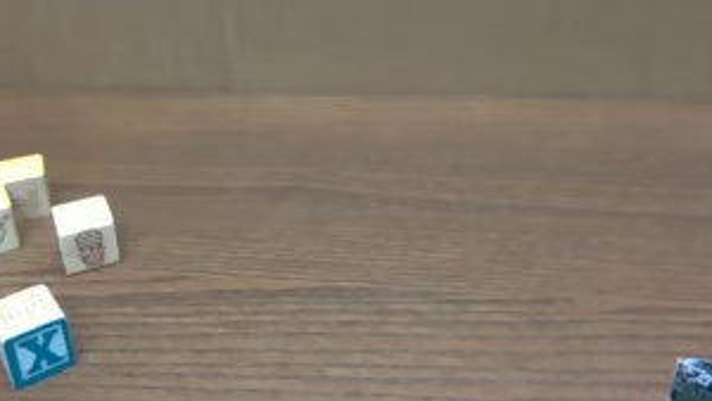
| the spot at pixel (60, 228) range from camera (cm) | 41.5 |
| nearer item, the spot at pixel (278, 236) vs the spot at pixel (627, 53) | spot at pixel (278, 236) |
| line length the spot at pixel (278, 236) to the spot at pixel (81, 34) (cm) | 30.7 |
| the spot at pixel (323, 103) distance from viewpoint (cm) | 62.5 |
| depth of the spot at pixel (580, 172) (cm) | 52.3 |
| nearest pick (the spot at pixel (388, 238), the spot at pixel (81, 34)) | spot at pixel (388, 238) |
